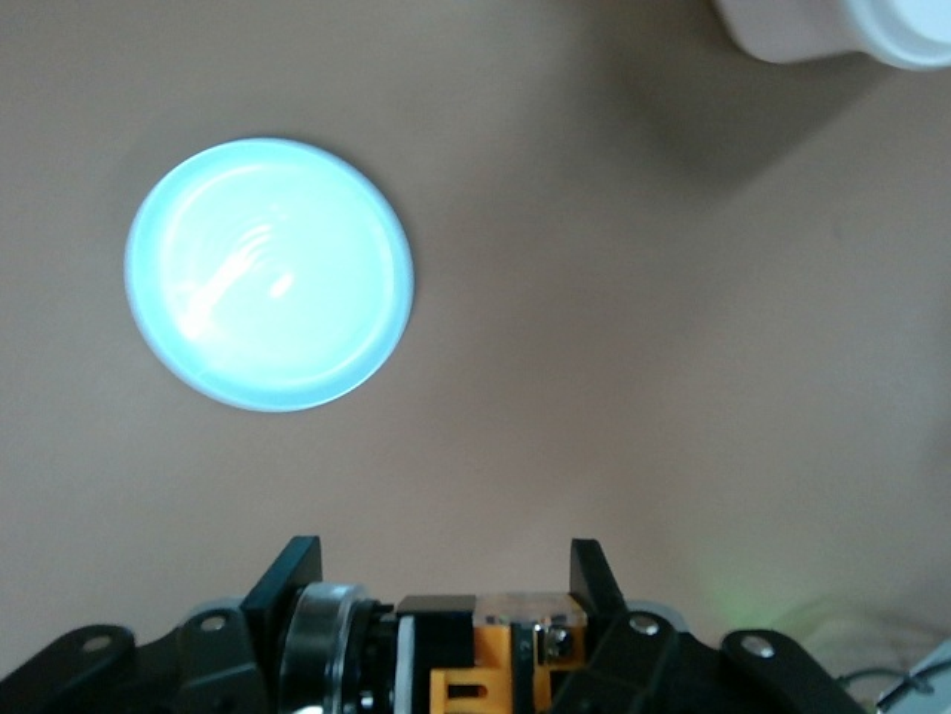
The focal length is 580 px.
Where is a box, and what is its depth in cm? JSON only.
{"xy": [831, 30], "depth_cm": 32.2}
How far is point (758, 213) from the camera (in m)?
0.459
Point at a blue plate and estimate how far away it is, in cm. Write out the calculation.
Location: (268, 275)
Endpoints: (125, 275), (412, 275)
Size in the image = 412 − 125 = 287 px
True size ≈ 18.8 cm
Depth = focal length × true size / size in the image = 580 × 18.8 / 287 = 38.0 cm
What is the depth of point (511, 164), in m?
0.414
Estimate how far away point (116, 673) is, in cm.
9.9
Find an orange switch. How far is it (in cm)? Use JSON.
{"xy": [479, 659], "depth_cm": 12.5}
